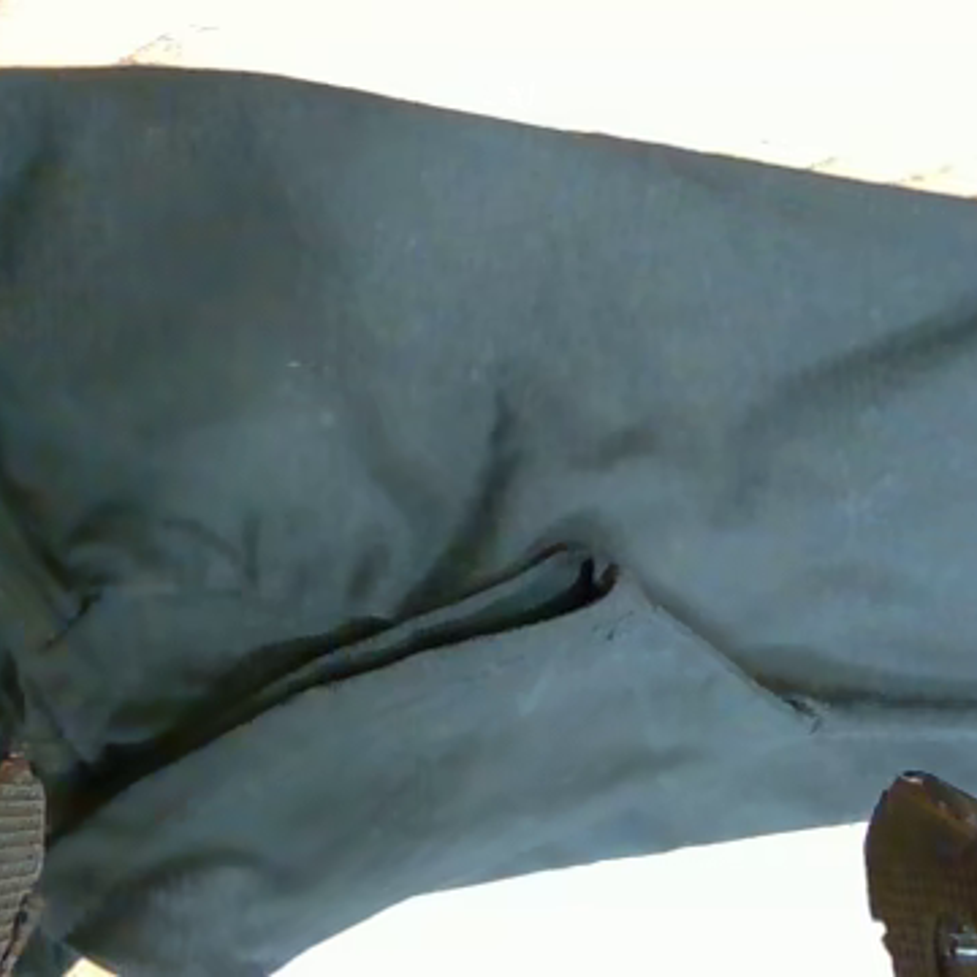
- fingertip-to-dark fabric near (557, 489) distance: 12.2 cm
